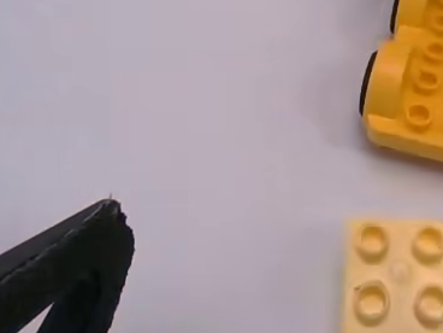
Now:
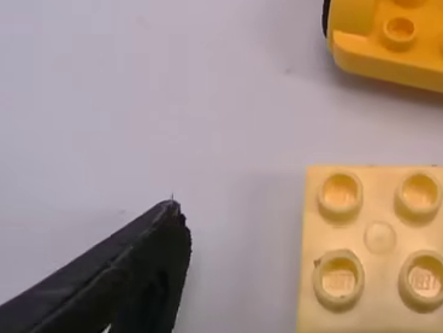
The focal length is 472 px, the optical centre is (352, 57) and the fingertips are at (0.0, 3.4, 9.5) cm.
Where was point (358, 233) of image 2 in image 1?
[386, 269]
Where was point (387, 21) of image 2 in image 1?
[409, 107]
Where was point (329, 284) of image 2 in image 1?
[364, 305]
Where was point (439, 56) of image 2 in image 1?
out of view
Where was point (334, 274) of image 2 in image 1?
[367, 298]
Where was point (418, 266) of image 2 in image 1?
[428, 294]
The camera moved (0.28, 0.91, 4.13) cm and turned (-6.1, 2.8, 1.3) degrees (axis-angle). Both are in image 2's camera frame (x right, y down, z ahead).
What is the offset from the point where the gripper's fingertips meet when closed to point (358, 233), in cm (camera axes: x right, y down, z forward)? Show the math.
In image 1: (386, 269)
Lens distortion: small
With the camera's turn undone = (386, 269) rotated by (6.1, -2.8, -1.3) degrees = (366, 210)
Parallax in y = 210 - 233 = -23 px
Pixels from centre = 210 - 57 = 153 px
Depth = (focal length * move down - pixels from centre * move ahead) / parallax = (472 * 0.91 - 153 * 4.13) / (-23) = (429.52 - 631.89) / (-23) = -202.37 / (-23) = 8.8 cm
Right of the camera = (x - centre x) * depth / focal length = (358 - 352) * 8.8 / 472 = 0.1 cm
Down from the camera = (y - centre y) * depth / focal length = (233 - 57) * 8.8 / 472 = 3.3 cm
From the fingertips = (right, down, depth) - fingertips = (0.1, 3.3, 8.8) - (0.0, 3.4, 9.5) = (0.1, -0.1, -0.7) cm
If I closed now, would that point be between the fingertips? yes
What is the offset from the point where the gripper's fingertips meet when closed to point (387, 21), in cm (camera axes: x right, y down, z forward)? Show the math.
In image 1: (409, 107)
Lens distortion: small
With the camera's turn undone = (409, 107) rotated by (6.1, -2.8, -1.3) degrees = (386, 55)
Parallax in y = 55 - 21 = 34 px
Pixels from centre = 55 - 57 = -2 px
Depth = (focal length * move down - pixels from centre * move ahead) / parallax = (472 * 0.91 - (-2) * 4.13) / 34 = (429.52 - (-8.26)) / 34 = 437.78 / 34 = 12.9 cm
Right of the camera = (x - centre x) * depth / focal length = (387 - 352) * 12.9 / 472 = 1.0 cm
Down from the camera = (y - centre y) * depth / focal length = (21 - 57) * 12.9 / 472 = -1.0 cm
From the fingertips = (right, down, depth) - fingertips = (1.0, -1.0, 12.9) - (0.0, 3.4, 9.5) = (1.0, -4.4, 3.4) cm
If I closed now, would that point be between the fingertips? no
